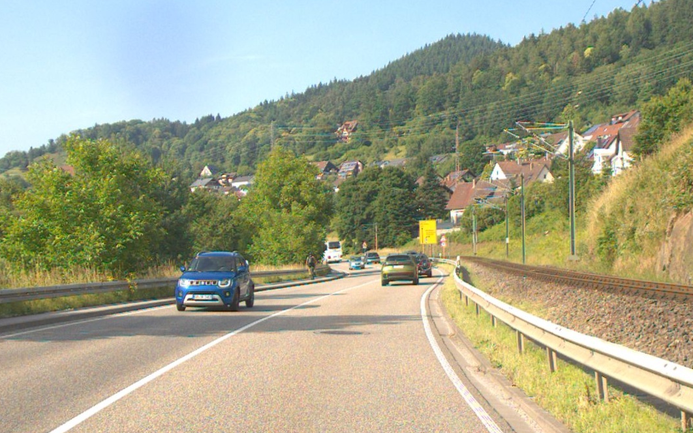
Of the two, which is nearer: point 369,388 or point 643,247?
point 369,388

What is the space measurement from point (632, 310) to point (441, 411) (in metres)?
7.09

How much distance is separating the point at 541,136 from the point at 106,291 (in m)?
31.1

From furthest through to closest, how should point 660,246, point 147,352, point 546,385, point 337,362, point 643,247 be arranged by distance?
point 643,247 > point 660,246 > point 147,352 > point 337,362 > point 546,385

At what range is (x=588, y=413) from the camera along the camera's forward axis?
9.09 m

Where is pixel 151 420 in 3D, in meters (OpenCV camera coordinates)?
(-1.72, 1.72, 9.26)

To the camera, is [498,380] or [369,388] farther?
[498,380]

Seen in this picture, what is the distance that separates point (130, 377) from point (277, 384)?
176cm

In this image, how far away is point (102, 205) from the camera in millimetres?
36462

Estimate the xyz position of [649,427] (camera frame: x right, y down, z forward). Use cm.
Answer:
(237, 158, 820)

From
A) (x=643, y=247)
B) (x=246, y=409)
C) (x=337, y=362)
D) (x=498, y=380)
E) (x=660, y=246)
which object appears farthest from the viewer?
(x=643, y=247)

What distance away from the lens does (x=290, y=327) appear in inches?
815

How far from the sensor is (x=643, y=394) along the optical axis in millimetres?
9989

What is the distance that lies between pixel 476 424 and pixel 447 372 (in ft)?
13.1

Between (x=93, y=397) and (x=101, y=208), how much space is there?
82.5 ft

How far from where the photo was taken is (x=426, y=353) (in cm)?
1582

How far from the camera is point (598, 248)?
46.8 meters

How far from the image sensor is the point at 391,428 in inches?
359

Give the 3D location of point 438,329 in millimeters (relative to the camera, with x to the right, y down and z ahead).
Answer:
(1778, 2079, 20264)

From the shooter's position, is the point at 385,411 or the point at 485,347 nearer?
the point at 385,411

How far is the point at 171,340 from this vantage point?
17.5 m

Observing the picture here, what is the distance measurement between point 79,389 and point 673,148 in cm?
3158

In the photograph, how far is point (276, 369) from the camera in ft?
43.8
